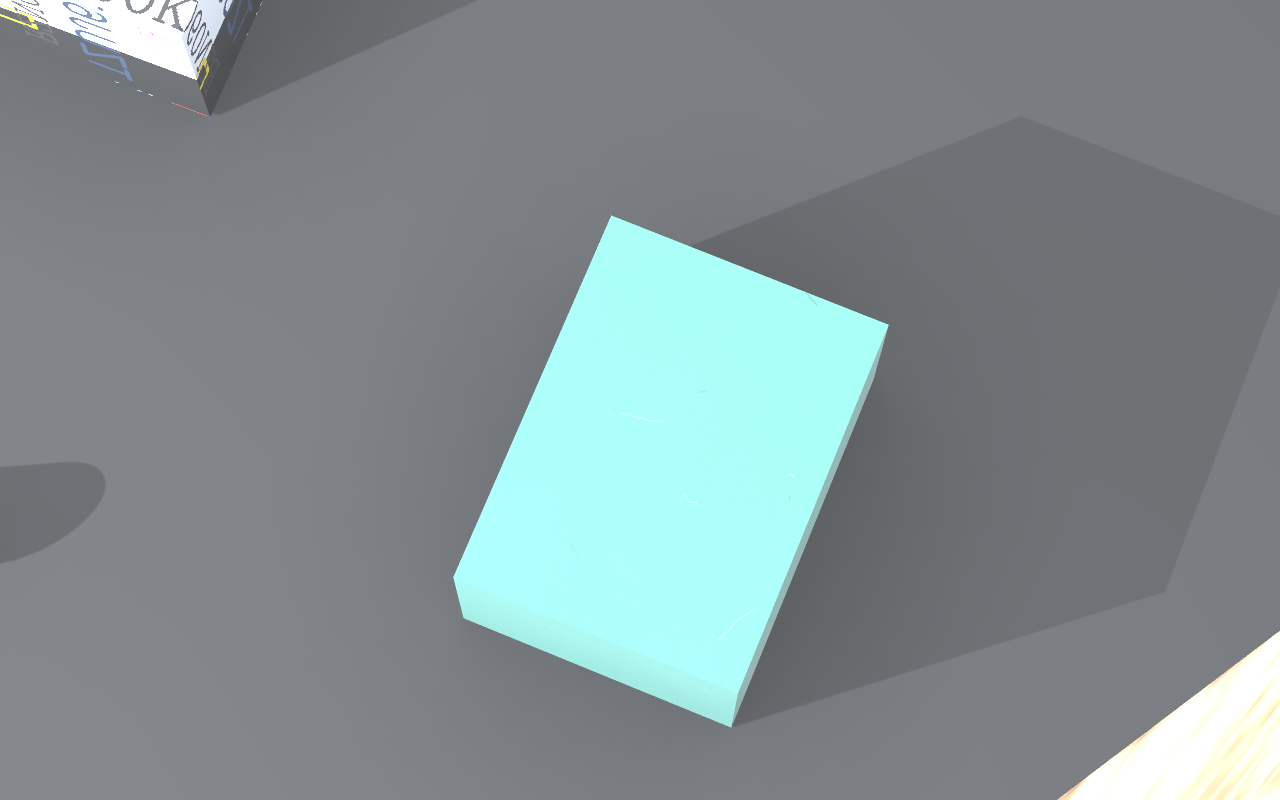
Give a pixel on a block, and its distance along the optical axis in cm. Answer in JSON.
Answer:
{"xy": [669, 470], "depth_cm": 51.1}

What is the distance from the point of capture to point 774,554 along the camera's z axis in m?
0.508

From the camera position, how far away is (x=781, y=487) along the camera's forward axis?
1.676ft

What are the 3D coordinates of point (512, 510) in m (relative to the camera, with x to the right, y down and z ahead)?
(-0.020, 0.017, 0.510)

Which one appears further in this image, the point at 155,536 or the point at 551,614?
the point at 155,536

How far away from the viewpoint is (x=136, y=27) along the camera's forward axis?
1.733 feet

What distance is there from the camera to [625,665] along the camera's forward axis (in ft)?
1.703

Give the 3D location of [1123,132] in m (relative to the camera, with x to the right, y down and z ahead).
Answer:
(0.084, -0.047, 0.562)

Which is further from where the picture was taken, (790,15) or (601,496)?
(790,15)

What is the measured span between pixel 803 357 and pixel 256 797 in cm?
11.6

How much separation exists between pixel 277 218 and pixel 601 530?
91mm

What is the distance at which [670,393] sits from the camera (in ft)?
1.688

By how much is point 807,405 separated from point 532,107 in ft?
0.276

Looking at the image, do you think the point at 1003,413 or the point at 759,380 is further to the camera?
the point at 1003,413

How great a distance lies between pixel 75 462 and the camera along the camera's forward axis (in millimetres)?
545

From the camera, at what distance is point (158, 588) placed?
0.540m

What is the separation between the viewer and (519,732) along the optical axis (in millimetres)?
534
